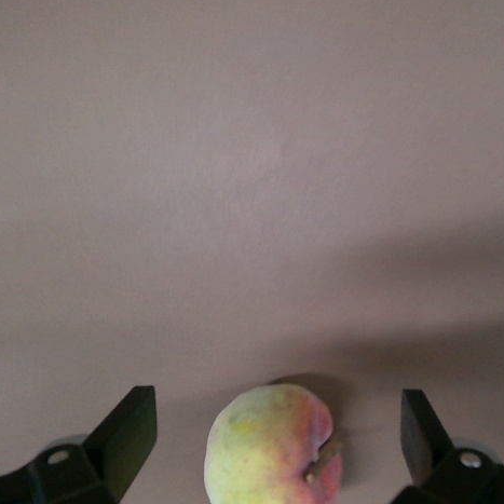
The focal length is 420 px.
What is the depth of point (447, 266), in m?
0.243
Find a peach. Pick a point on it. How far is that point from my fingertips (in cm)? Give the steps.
Where the fingertips would meet: at (281, 398), depth ≈ 16.4 cm
Peach: at (272, 445), depth ≈ 20.3 cm
Ahead = object depth - fingertip depth = 20.3 - 16.4 = 3.9 cm
Right of the fingertips ≈ -0.7 cm
Down from the fingertips ≈ 3.7 cm
Total distance = √(ahead² + right² + down²) = √(3.9² + (-0.7)² + 3.7²) = 5.4 cm
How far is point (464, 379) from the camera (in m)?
0.247
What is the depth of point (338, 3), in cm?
24.0
